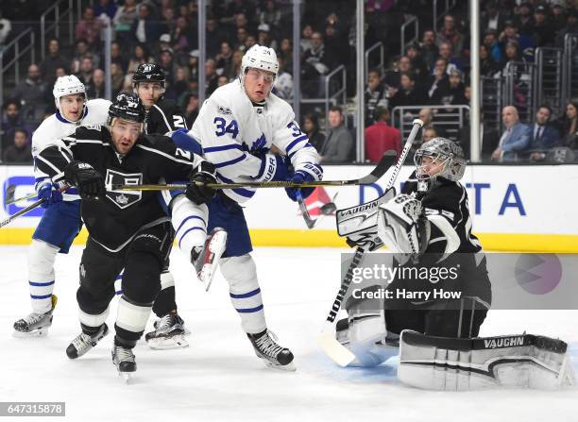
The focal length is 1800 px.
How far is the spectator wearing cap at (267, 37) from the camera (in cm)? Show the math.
Edge pixels: (266, 23), (266, 46)
True span ~ 19.2 cm
Apparent span = 46 - 23 = 23 px
Depth = focal length * true span / apparent span = 1800 * 19.2 / 23 = 1502.6 cm
